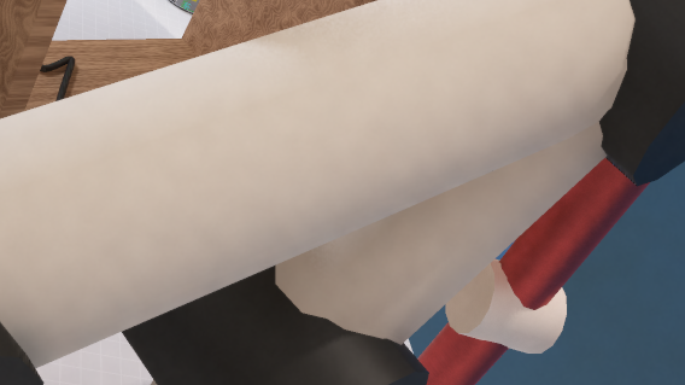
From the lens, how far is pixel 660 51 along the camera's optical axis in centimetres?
37.9

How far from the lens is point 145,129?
293 millimetres

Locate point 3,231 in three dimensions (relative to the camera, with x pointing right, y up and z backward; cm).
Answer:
(-10.1, -1.2, -26.6)

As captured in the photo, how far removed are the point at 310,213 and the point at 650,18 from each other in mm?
167

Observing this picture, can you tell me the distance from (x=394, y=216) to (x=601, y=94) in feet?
0.329

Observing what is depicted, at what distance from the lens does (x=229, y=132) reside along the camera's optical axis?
30.2 centimetres

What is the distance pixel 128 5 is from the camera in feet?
3.345

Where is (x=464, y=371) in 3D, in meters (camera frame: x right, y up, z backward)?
(0.086, -0.126, -0.659)

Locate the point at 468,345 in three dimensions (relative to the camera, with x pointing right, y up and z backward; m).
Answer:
(0.087, -0.106, -0.649)

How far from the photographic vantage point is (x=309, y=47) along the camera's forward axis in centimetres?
33.0

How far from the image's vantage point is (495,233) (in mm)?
417

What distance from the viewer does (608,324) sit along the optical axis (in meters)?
1.011

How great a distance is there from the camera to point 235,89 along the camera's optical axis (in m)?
0.311

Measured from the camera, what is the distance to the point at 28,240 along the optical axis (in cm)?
26.8
